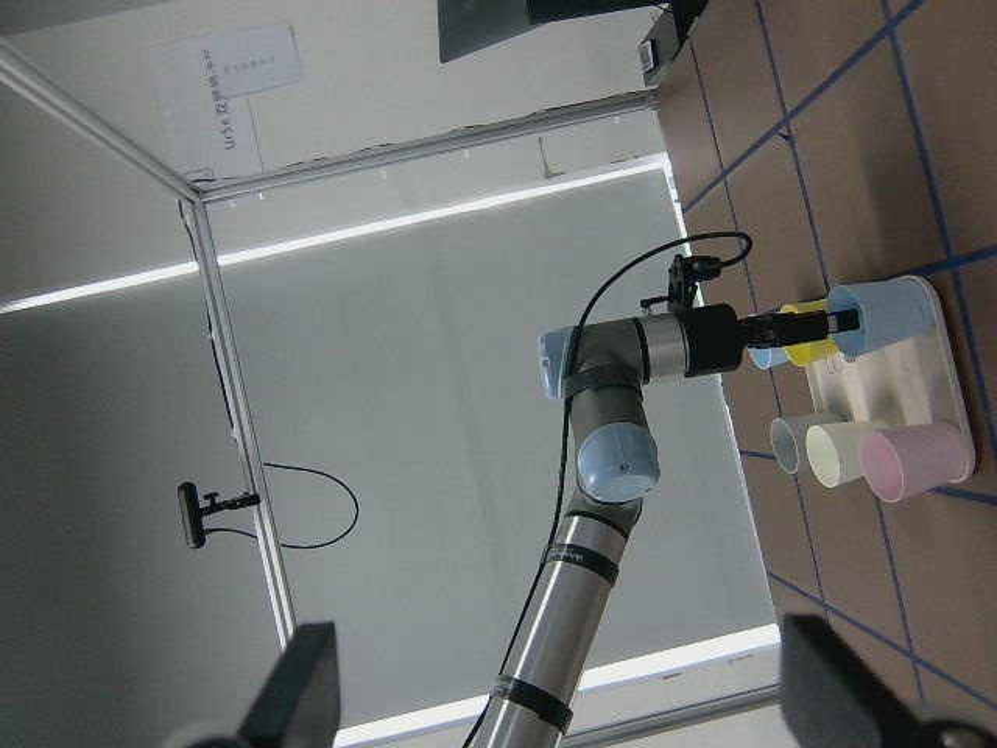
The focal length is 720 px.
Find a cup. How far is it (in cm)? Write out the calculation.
Pixel: (908, 460)
Edge pixels: (906, 427), (922, 492)
Size in pixels = √((922 − 906)² + (492 − 427)²) = 67 px
Physical size ≈ 6.7 cm
Distance = focal length × physical size / size in pixels = 720 × 6.7 / 67 = 72.0 cm
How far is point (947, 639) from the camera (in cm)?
85.4
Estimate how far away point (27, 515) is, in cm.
243.2
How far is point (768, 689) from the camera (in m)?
1.460
